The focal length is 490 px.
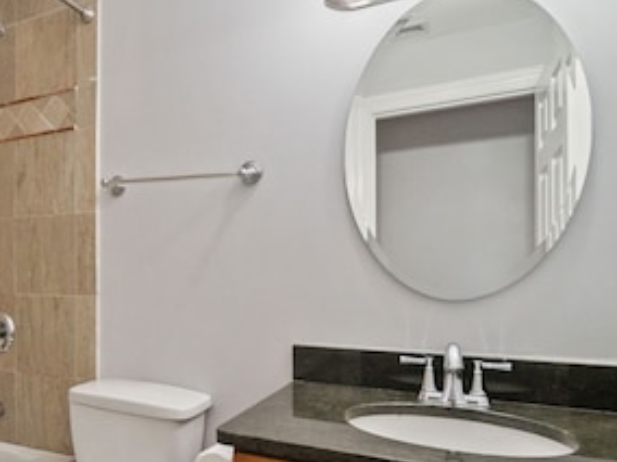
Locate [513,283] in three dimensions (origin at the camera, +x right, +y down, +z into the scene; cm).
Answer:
(47, 14, 141)

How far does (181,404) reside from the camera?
1403 millimetres

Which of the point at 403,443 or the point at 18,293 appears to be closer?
the point at 403,443

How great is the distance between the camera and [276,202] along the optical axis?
1561mm

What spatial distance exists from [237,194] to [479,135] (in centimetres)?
66

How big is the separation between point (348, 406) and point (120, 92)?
1.32 meters

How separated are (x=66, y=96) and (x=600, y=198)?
5.53ft

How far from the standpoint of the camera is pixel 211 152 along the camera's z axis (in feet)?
5.35

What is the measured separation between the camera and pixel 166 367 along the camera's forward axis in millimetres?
1587

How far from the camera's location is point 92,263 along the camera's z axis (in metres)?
1.68

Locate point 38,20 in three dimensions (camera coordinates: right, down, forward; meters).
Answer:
(-1.09, -0.85, 1.82)

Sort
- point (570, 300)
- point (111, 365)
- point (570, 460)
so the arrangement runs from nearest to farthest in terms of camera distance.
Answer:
point (570, 460), point (570, 300), point (111, 365)

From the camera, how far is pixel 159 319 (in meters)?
1.61

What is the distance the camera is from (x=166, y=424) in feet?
4.53

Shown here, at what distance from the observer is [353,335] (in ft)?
4.82

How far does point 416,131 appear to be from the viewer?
4.94 ft

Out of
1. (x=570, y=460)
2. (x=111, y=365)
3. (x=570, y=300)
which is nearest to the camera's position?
(x=570, y=460)

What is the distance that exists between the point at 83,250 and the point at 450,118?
1.25 metres

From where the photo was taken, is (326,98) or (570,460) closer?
(570,460)

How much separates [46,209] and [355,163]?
1159mm

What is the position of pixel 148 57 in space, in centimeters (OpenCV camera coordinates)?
(-59, -61, 172)

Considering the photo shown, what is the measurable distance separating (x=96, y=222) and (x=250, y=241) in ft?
2.01

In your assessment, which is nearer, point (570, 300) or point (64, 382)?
point (570, 300)
